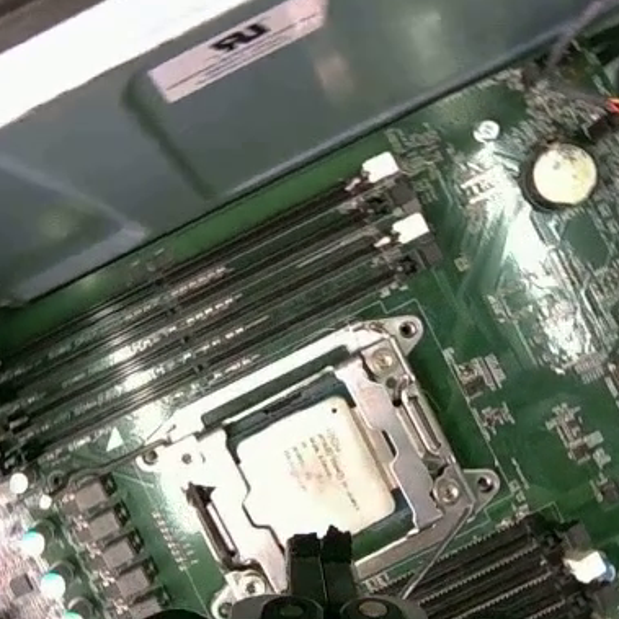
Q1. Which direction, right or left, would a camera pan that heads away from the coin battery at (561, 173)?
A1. left

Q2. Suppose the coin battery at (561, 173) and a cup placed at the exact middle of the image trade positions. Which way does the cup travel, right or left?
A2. right

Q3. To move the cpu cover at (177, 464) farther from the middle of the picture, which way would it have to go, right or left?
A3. left

